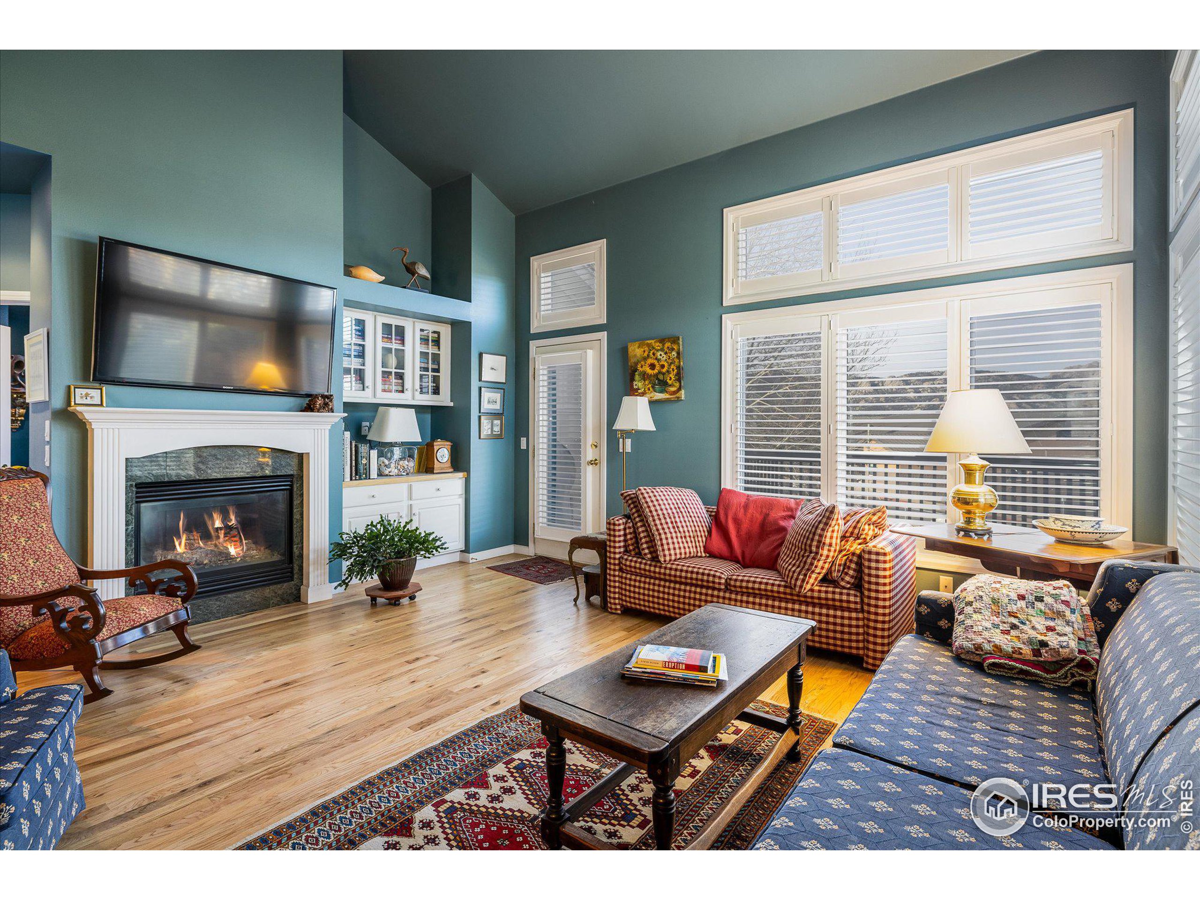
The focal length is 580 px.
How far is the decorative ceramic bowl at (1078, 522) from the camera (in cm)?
276.2
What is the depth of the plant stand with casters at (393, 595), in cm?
404.7
